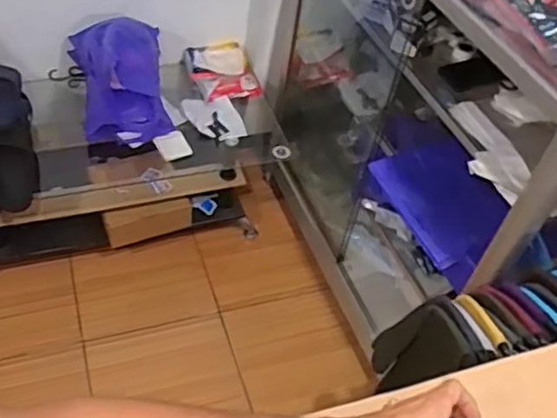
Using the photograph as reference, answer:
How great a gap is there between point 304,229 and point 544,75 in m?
1.145

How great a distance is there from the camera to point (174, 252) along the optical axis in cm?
192.6

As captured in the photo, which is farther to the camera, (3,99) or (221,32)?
(221,32)

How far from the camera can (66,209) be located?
5.522 ft

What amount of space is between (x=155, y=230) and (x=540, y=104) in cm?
105.3

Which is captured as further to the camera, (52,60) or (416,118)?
(52,60)

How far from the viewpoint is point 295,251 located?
200.4cm

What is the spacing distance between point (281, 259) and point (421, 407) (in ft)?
4.588

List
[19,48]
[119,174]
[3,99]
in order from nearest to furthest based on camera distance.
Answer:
[3,99] < [19,48] < [119,174]

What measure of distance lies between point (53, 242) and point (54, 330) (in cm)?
25.0

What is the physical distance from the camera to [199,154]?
198.8 centimetres

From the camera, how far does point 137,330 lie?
1.760m

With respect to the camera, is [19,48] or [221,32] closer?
[19,48]

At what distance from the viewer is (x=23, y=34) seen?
1703 millimetres

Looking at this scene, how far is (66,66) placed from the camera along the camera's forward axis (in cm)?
182.5

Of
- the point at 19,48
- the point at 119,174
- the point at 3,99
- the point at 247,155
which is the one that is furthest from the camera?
the point at 247,155

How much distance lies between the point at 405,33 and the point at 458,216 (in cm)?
39.9

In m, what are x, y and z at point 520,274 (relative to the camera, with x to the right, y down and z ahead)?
(0.449, 0.121, 1.220)

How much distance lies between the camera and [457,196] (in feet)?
4.435

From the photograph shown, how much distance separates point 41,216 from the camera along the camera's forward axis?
166.1 centimetres

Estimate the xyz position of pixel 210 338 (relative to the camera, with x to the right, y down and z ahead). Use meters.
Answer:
(-0.192, 0.360, 1.758)

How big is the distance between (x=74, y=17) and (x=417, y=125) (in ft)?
3.197

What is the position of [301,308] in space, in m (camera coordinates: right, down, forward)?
(0.066, 0.293, 1.877)
